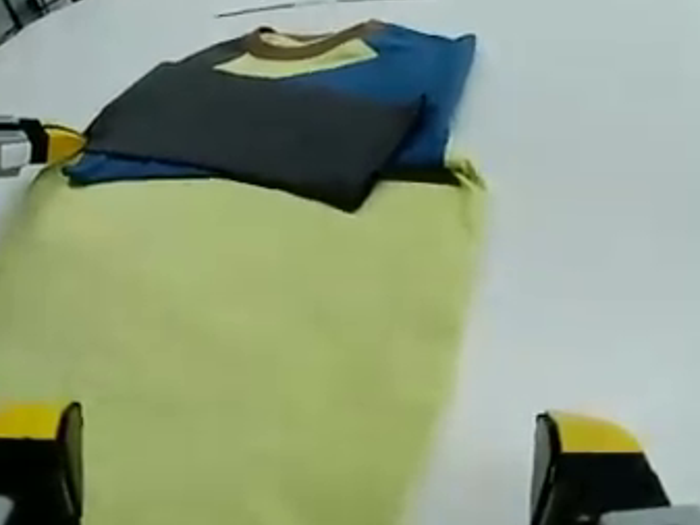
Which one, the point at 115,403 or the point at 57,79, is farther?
the point at 57,79

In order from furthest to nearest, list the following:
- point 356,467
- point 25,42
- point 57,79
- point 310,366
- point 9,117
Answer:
point 25,42, point 57,79, point 9,117, point 310,366, point 356,467

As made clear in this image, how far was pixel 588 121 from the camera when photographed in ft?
0.75

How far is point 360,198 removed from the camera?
0.728 ft

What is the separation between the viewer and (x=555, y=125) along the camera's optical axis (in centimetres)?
23.2

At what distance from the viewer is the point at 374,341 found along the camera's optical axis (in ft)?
0.57

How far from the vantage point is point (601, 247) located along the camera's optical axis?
0.18m

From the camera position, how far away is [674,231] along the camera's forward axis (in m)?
0.17

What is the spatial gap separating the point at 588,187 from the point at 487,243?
0.07 meters

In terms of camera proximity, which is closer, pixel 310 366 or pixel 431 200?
pixel 310 366

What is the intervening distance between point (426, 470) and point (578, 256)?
0.11 meters

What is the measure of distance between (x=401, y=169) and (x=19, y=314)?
9.88 inches

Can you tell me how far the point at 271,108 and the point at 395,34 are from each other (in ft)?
0.44

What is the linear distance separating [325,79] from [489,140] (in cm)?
13.9

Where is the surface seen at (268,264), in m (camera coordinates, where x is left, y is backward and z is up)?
(0.039, -0.209, -0.001)

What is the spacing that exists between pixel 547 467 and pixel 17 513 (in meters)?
0.11

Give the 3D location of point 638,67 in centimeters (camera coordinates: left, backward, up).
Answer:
(-22.6, -25.6, 13.7)

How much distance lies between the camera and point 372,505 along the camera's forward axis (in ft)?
0.44

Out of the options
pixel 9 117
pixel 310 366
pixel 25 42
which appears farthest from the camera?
pixel 25 42

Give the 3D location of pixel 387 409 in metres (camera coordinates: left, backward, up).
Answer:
(-0.014, -0.154, -0.054)

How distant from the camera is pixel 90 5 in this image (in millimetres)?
987

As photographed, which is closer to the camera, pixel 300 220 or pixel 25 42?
pixel 300 220

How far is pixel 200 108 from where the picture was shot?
0.32 m
